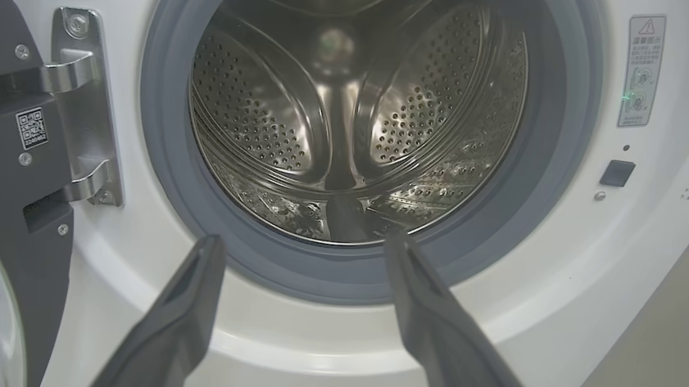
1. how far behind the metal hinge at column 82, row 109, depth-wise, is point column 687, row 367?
0.547 metres.
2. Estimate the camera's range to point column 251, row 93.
0.589 metres.
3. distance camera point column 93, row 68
0.235 metres.
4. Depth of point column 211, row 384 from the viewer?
0.400 metres.
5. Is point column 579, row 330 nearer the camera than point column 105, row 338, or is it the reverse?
Point column 105, row 338.
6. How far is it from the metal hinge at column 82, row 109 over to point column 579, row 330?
0.464 metres.
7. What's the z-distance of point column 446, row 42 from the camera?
0.575 metres.
